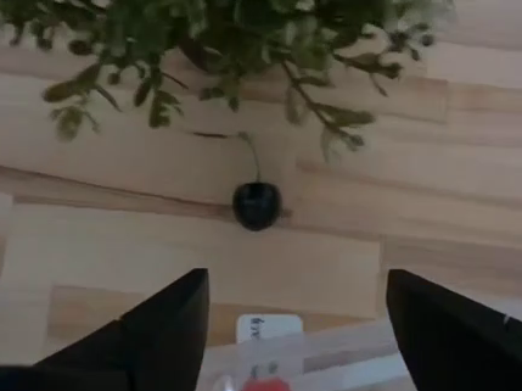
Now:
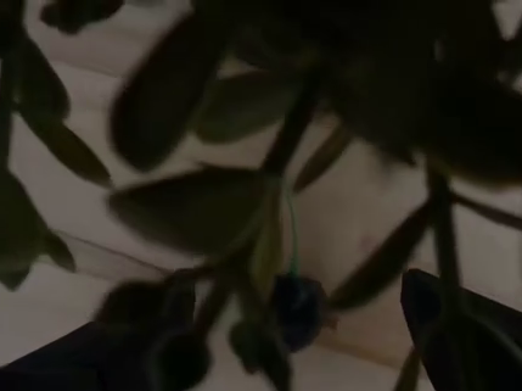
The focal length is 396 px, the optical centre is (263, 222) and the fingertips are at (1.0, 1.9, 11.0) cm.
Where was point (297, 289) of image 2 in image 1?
[263, 191]
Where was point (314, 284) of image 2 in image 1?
[275, 187]
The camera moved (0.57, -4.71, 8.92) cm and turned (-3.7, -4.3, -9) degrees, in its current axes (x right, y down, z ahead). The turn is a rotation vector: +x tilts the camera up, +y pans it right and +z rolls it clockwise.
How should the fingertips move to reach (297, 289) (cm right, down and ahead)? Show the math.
In image 1: (263, 191)
Lens distortion: small
Without the rotation = (263, 191) rotated by (3.7, 4.3, 9) degrees = (300, 168)
Parallax in y = 168 - 289 = -121 px
Pixels from centre = 168 - 222 = -54 px
Depth = (focal length * move down - pixels from centre * move ahead) / parallax = (396 * (-4.71) - (-54) * 8.92) / (-121) = (-1865.16 - (-481.68)) / (-121) = -1383.48 / (-121) = 11.4 cm
Right of the camera = (x - centre x) * depth / focal length = (297 - 263) * 11.4 / 396 = 1.0 cm
Down from the camera = (y - centre y) * depth / focal length = (289 - 222) * 11.4 / 396 = 1.9 cm
From the fingertips = (right, down, depth) - fingertips = (1.0, 1.9, 11.4) - (1.0, 1.9, 11.0) = (0.0, 0.0, 0.4) cm
Would the fingertips close on that exact spot? maybe
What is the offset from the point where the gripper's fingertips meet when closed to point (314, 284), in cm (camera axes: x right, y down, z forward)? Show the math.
In image 1: (275, 187)
Lens distortion: small
Without the rotation = (275, 187) rotated by (3.7, 4.3, 9) degrees = (312, 166)
Parallax in y = 166 - 284 = -118 px
Pixels from centre = 166 - 222 = -56 px
Depth = (focal length * move down - pixels from centre * move ahead) / parallax = (396 * (-4.71) - (-56) * 8.92) / (-118) = (-1865.16 - (-499.52)) / (-118) = -1365.64 / (-118) = 11.6 cm
Right of the camera = (x - centre x) * depth / focal length = (314 - 263) * 11.6 / 396 = 1.5 cm
Down from the camera = (y - centre y) * depth / focal length = (284 - 222) * 11.6 / 396 = 1.8 cm
From the fingertips = (right, down, depth) - fingertips = (1.5, 1.8, 11.6) - (1.0, 1.9, 11.0) = (0.5, -0.1, 0.6) cm
Would the fingertips close on that exact spot? maybe
